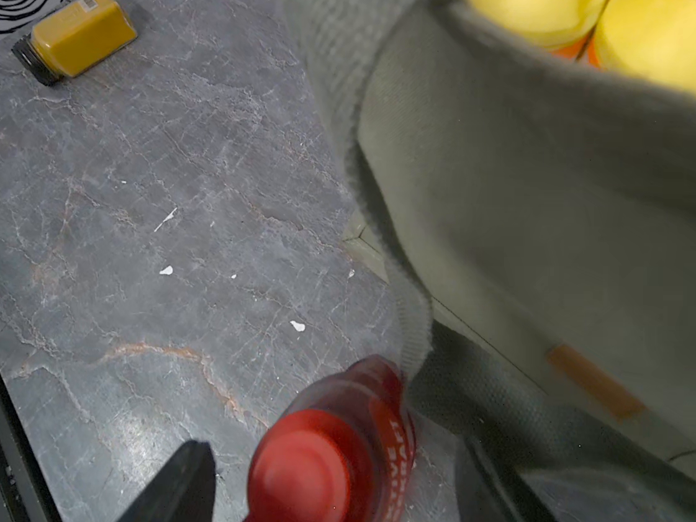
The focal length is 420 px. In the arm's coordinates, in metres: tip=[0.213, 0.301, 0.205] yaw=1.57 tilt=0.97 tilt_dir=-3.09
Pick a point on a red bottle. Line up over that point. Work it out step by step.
Red bottle: pixel (329, 479)
Spot straight below the gripper: (335, 457)
Gap right in the picture ≈ 0.000 m
Gap up in the picture ≈ -0.004 m
Picture right, in the arm's axes = (cos(yaw), sin(yaw)) = (cos(1.57), sin(1.57)) = (0.001, 1.000)
Picture up, in the arm's axes = (-sin(yaw), cos(yaw)) = (-1.000, 0.001)
Move = gap right · picture right + gap up · picture up = 0.000 · (0.001, 1.000) + (-0.004) · (-1.000, 0.001) = (0.004, 0.000) m
New position = tip + move = (0.213, 0.301) + (0.004, 0.000) = (0.217, 0.301) m
Distance to move = √(0.004² + 0.000²) = 0.004 m
Lined up to begin with (within 0.02 m)? 0.004 < 0.02, so yes
